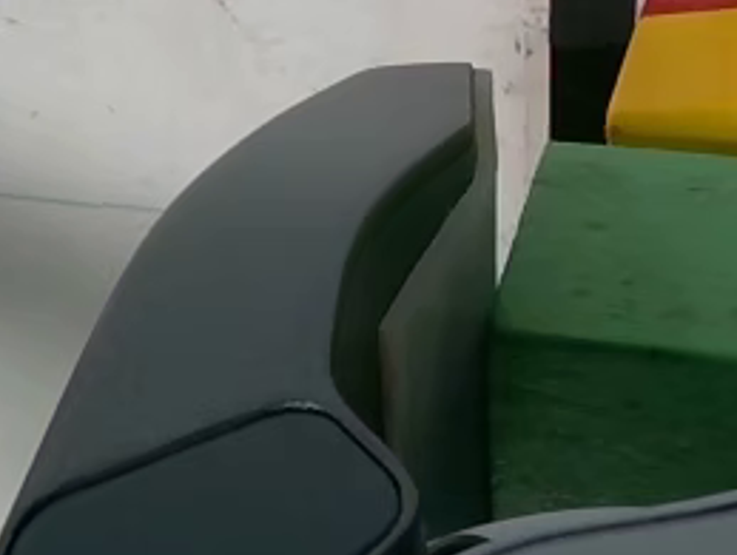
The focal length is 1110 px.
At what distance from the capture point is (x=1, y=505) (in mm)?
397

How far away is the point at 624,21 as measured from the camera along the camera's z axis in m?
0.228

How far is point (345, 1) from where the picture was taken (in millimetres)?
246

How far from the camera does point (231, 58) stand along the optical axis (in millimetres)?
264

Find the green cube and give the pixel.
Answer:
(687, 305)

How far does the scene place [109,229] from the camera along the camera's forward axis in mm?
308

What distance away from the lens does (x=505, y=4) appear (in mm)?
235

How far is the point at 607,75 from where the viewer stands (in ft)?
0.773

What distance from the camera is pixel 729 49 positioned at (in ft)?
0.532
